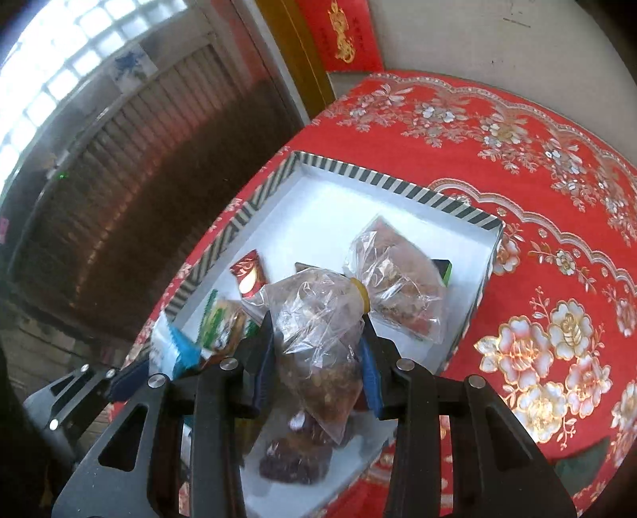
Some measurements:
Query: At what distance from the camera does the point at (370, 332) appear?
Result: around 3.8 in
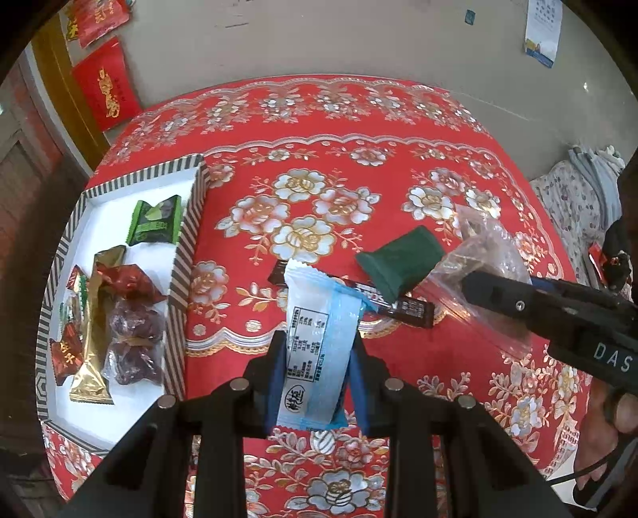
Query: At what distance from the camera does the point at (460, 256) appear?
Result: around 4.7 in
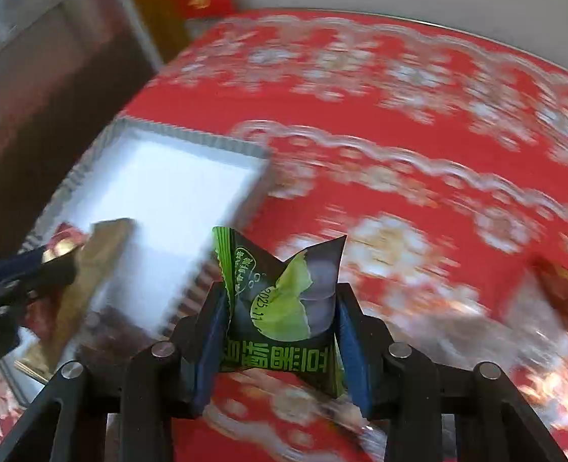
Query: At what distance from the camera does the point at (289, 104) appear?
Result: around 13.1 in
